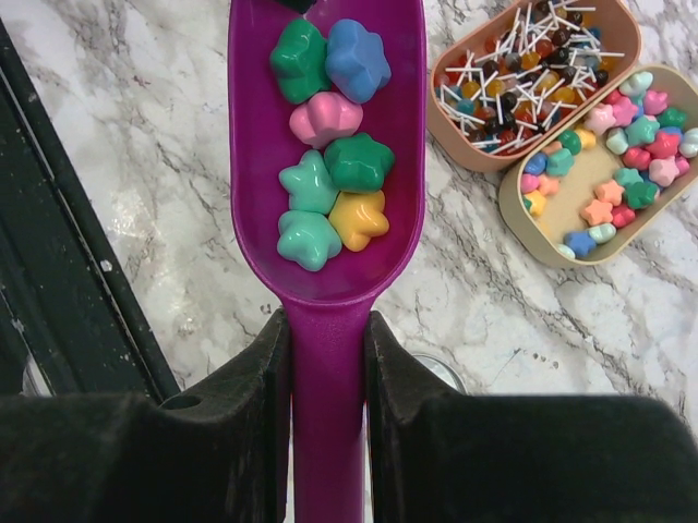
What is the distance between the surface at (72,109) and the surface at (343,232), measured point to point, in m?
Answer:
0.314 metres
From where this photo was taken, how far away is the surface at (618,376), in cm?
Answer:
35.9 centimetres
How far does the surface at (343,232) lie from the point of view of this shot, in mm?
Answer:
149 millimetres
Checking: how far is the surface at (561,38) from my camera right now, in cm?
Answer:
35.5 centimetres
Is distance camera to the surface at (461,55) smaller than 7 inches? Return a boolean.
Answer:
false
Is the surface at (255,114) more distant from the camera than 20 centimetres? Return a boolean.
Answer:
false
